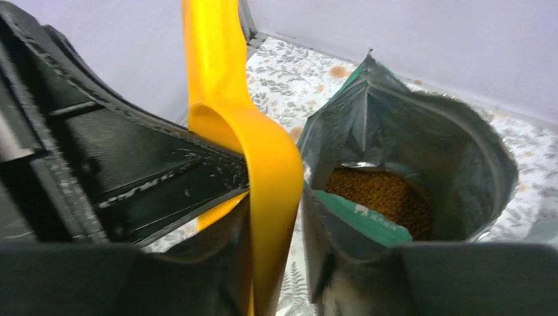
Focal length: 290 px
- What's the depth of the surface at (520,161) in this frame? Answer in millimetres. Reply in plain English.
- Relative to the camera, the surface at (520,161) sits at a depth of 536 millimetres.
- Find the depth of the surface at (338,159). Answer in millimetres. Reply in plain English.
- Measured from the camera, the surface at (338,159) is 324 millimetres away.
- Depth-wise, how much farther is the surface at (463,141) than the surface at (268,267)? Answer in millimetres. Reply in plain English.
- The distance from the camera to the surface at (463,141) minus the distance to the surface at (268,267) comes out to 86 millimetres.
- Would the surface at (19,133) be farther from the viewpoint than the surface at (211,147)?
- Nope.
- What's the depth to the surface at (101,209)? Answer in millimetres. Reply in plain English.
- In camera coordinates, the surface at (101,209) has a depth of 115 millimetres.
